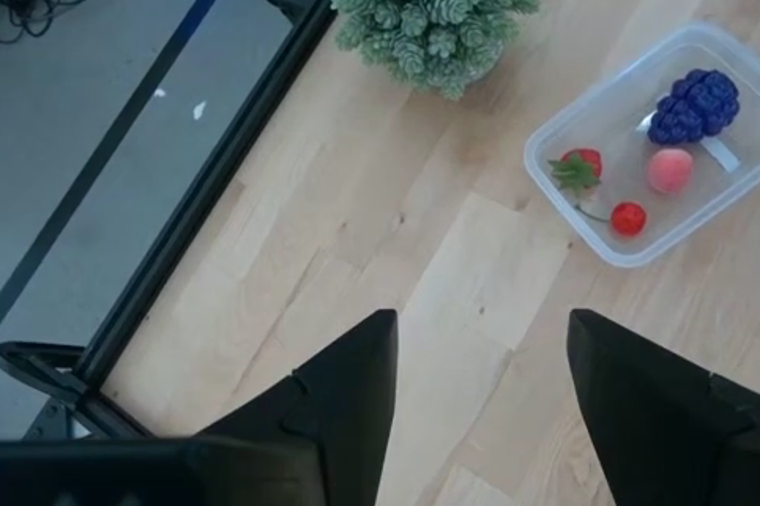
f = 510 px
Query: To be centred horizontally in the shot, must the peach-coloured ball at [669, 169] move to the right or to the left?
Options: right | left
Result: left
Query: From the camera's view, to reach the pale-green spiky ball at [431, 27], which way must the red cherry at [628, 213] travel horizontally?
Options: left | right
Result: left
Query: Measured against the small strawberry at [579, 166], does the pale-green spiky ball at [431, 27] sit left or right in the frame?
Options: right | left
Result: left
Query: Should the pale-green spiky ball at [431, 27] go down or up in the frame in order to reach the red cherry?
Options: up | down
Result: down
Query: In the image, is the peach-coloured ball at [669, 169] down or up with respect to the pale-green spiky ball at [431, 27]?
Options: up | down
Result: down
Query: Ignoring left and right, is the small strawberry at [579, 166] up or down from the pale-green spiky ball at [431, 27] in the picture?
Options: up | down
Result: down
